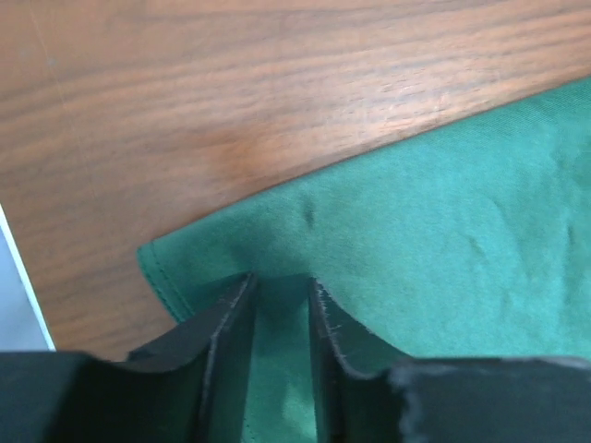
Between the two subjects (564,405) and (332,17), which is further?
(332,17)

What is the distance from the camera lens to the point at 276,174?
0.147 meters

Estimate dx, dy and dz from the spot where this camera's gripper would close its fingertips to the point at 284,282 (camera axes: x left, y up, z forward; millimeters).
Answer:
(-1, 0, 5)

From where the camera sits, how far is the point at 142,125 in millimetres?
137

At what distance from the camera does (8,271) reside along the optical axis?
141 mm

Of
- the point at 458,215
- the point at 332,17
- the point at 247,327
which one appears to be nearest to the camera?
the point at 247,327

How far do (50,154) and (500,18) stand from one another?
187 millimetres

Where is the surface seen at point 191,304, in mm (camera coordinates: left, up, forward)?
(46, -33, 150)

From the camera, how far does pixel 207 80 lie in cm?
13.7

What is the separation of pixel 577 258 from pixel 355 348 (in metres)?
0.153

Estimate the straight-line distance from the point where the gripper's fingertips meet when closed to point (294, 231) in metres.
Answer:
0.022

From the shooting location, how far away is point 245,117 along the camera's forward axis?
0.141m

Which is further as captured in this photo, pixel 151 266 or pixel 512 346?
pixel 512 346

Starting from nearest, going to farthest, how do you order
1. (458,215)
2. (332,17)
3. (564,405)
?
(564,405)
(332,17)
(458,215)

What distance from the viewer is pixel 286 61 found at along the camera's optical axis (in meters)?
0.139

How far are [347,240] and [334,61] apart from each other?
73 mm

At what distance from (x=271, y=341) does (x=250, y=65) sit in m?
0.114

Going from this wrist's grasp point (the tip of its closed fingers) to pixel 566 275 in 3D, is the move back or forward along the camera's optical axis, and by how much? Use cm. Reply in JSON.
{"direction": "forward", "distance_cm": 2.3}

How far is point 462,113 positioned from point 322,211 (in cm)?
7.2

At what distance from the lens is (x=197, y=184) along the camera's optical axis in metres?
0.144

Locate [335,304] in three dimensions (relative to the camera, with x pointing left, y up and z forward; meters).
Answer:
(-0.010, -0.024, 0.110)

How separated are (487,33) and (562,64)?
3.7cm

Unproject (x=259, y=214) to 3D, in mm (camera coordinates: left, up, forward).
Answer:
(17, 4, 145)

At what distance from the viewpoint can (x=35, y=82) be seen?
0.428 ft

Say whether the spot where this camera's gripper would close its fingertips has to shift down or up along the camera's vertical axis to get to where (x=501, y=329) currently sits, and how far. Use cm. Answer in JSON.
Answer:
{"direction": "down", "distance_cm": 2.7}

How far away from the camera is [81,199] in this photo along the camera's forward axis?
140 mm
